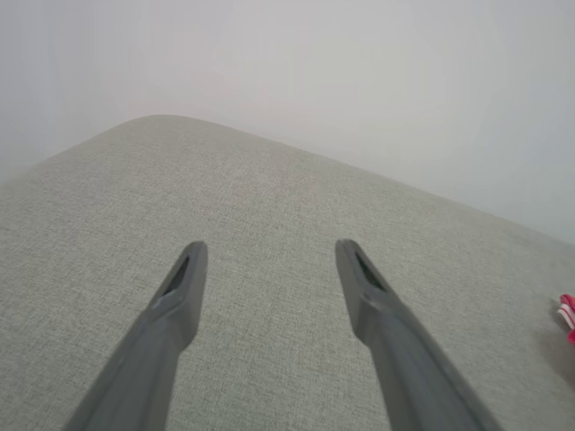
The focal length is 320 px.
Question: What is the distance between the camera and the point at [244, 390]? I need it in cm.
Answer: 19.2 cm

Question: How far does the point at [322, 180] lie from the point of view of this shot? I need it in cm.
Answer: 39.6 cm

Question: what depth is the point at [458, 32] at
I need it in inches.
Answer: 19.7 in

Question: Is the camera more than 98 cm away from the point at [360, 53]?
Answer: no

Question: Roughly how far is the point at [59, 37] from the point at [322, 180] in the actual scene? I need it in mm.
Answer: 613 mm

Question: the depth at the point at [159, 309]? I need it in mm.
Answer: 78 mm

